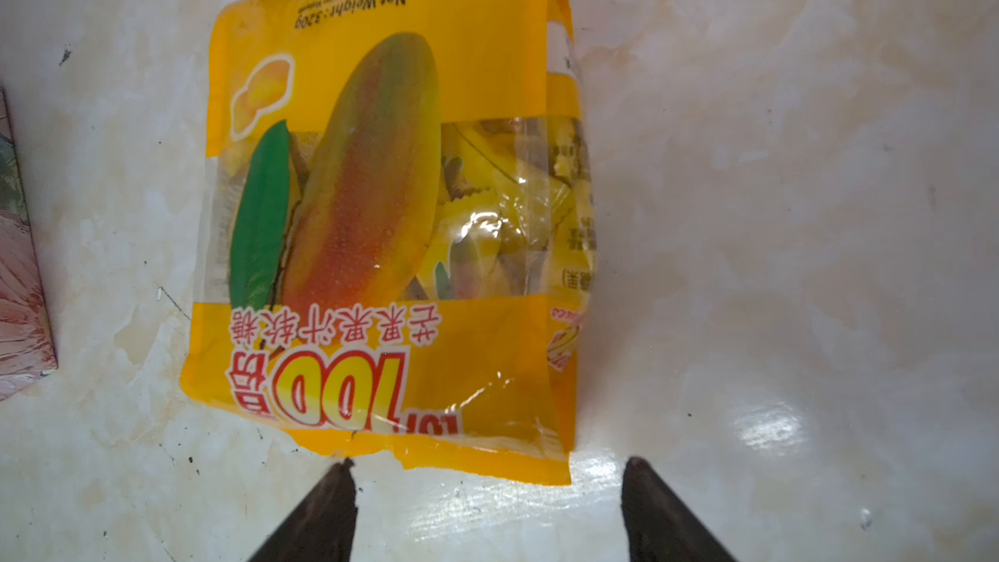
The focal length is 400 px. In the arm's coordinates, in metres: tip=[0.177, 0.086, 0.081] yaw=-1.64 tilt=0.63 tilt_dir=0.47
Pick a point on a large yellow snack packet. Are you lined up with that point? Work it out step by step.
Large yellow snack packet: pixel (398, 248)
Where the gripper would land if lowered straight down: (501, 454)
Error right in the picture ≈ -0.030 m
Error up in the picture ≈ 0.054 m
Picture right, in the arm's axes = (cos(yaw), sin(yaw)) = (cos(-1.64), sin(-1.64)) = (-0.069, -0.998)
Picture up, in the arm's axes = (-sin(yaw), cos(yaw)) = (0.998, -0.069)
Move = error right × picture right + error up × picture up = -0.030 × (-0.069, -0.998) + 0.054 × (0.998, -0.069) = (0.056, 0.026) m
Goal = tip + move = (0.177, 0.086) + (0.056, 0.026) = (0.233, 0.112) m
Distance to move = √(0.056² + 0.026²) = 0.062 m
Lined up (within 0.02 m)? 0.062 ≥ 0.02, so no
